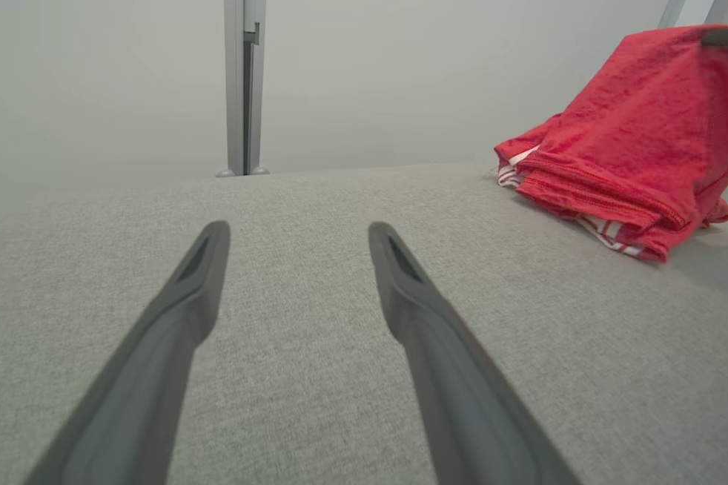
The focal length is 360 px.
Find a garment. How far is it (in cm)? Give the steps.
Pixel: (628, 163)
Endpoints: (590, 231), (692, 27)
Size in pixels = √((692 − 590)² + (231 − 27)²) = 228 px
Real size ≈ 19.4 cm
Depth = focal length × real size / size in pixels = 360 × 19.4 / 228 = 30.6 cm
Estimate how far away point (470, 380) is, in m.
0.061
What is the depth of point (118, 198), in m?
0.332
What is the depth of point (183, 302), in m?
0.074
